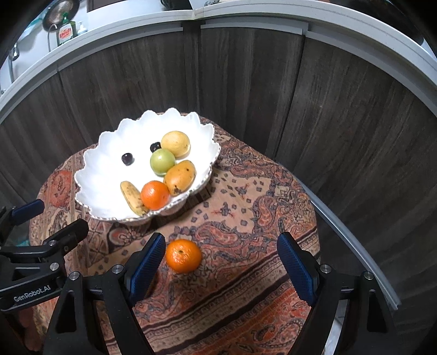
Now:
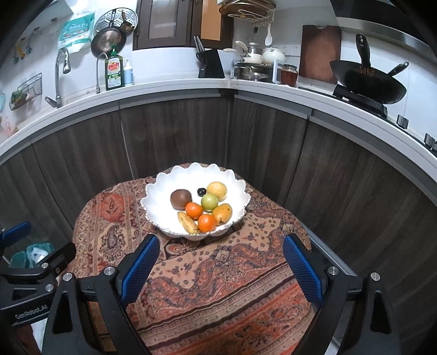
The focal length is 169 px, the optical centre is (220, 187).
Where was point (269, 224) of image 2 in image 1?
[254, 187]
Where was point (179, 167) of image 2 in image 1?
[127, 120]
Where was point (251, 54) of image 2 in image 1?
out of view
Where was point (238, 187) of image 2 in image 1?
[205, 135]
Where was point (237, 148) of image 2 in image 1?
[210, 89]
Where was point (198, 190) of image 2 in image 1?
[152, 146]
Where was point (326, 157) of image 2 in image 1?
[336, 87]
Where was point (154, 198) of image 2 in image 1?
[95, 168]
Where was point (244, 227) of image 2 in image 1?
[214, 194]
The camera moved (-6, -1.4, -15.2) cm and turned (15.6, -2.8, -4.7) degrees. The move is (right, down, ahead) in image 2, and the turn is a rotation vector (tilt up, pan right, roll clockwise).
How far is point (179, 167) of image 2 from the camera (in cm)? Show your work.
In image 1: (127, 120)
Lens distortion: too large to triangulate
Estimated depth ≈ 53.1 cm
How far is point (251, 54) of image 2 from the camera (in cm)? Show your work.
In image 1: out of view, so can't triangulate
Estimated depth ≈ 88.4 cm
